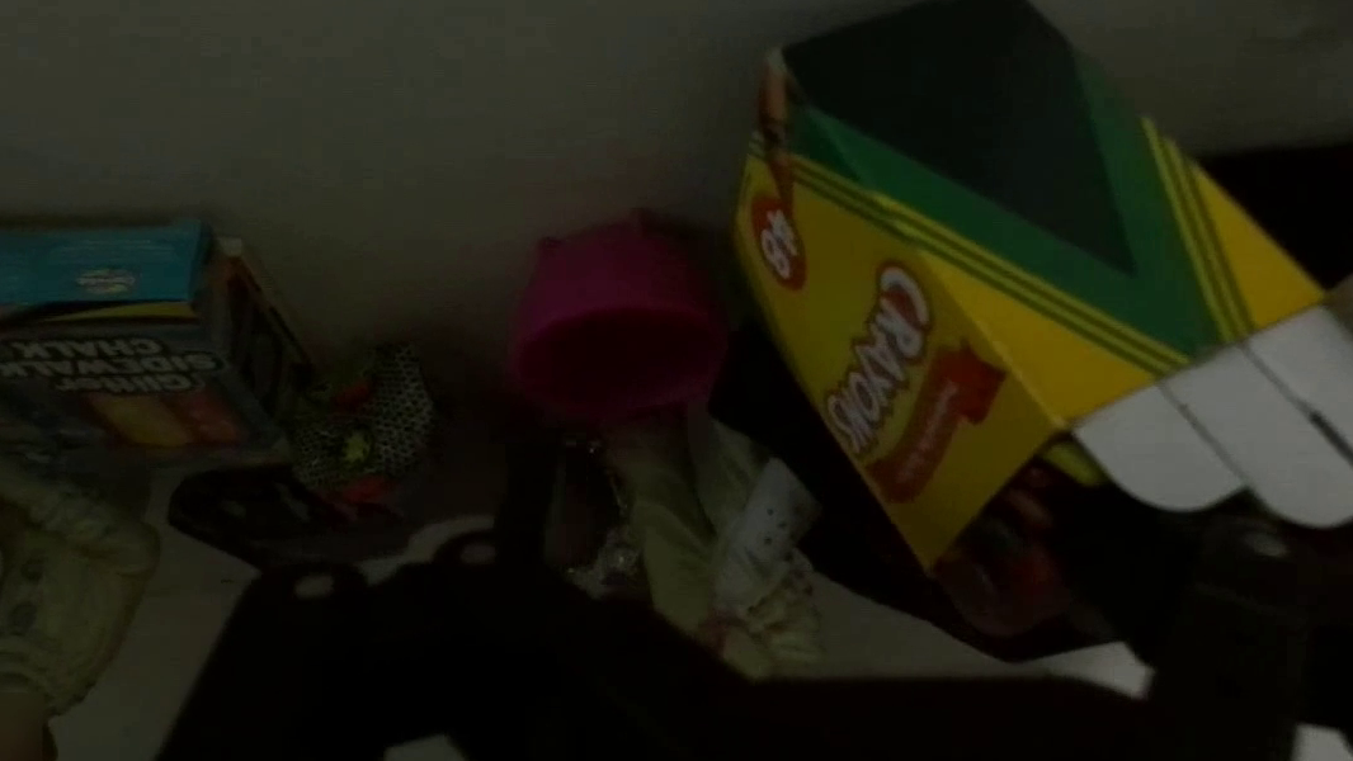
Prompt: how far apart the pale figurine near (692, 521) and the pink cup near (621, 318)
(in metres) Return JSON.
Response: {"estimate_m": 0.083}

Prompt: Which of the pale figurine near (692, 521) and the sidewalk chalk box near (70, 343) is at the front, depth-wise? Return JSON.
Response: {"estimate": "sidewalk chalk box"}

Prompt: Work out how far the pink cup near (621, 318) is from the camera's viewpoint. (in metres) Return JSON.
Response: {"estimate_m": 0.246}

Prompt: I'd like to know the width of the pink cup near (621, 318). (in metres) Return JSON.
Response: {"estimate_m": 0.055}

